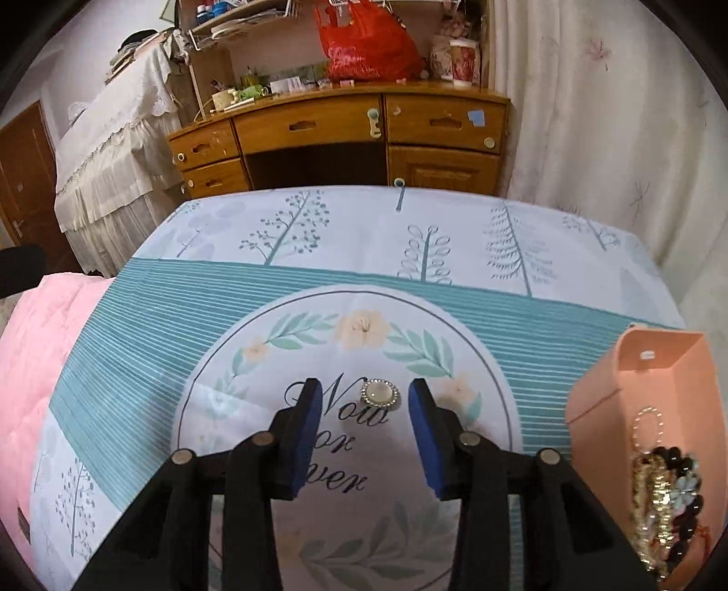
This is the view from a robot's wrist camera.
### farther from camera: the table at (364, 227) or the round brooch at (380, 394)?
The table

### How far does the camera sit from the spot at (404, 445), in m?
0.126 m

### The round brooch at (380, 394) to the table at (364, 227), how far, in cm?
15.3 cm

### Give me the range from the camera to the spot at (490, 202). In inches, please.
10.1 in

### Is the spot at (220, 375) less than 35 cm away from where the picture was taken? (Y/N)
Y

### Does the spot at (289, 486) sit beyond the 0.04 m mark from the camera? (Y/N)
Y

